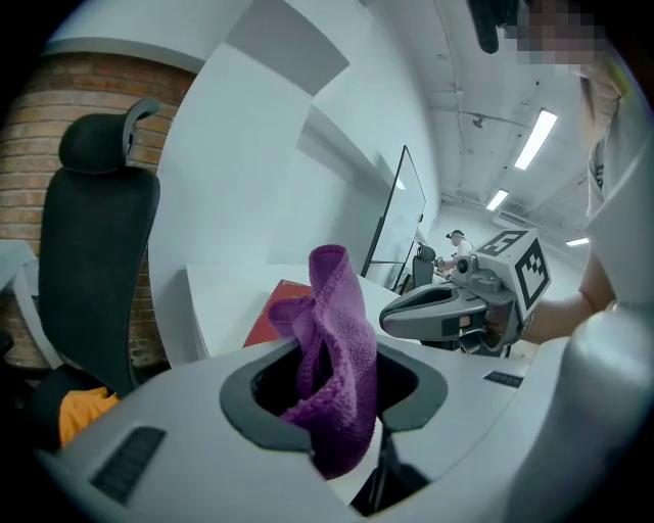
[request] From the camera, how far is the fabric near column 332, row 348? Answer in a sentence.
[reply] Along the camera's viewing axis, the fabric near column 332, row 348 is 69 millimetres out.
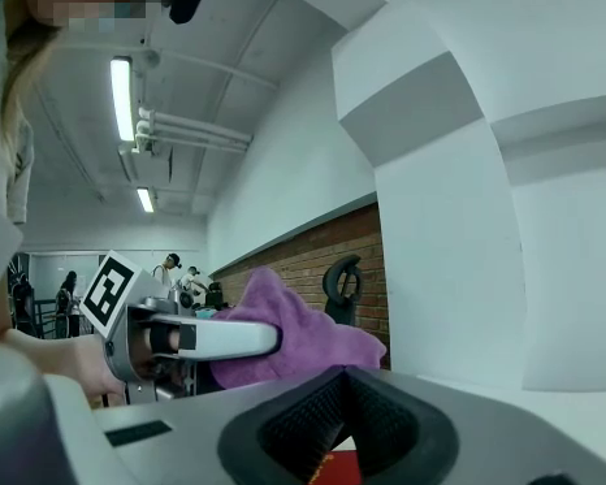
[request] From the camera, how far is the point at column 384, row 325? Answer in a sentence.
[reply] Along the camera's viewing axis, the point at column 384, row 325 is 795 millimetres out.
